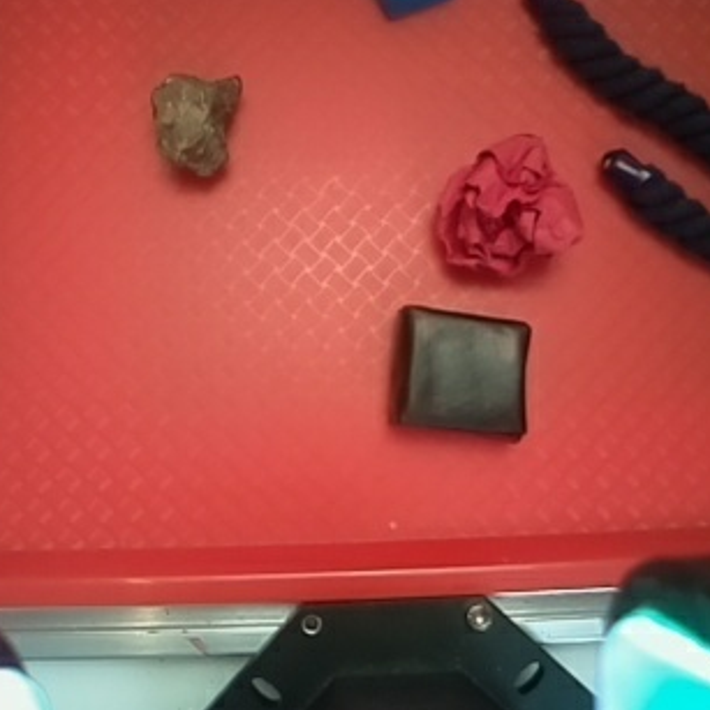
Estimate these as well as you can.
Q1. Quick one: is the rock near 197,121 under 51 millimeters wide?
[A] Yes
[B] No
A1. A

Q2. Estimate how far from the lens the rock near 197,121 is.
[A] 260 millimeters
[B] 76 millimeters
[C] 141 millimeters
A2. A

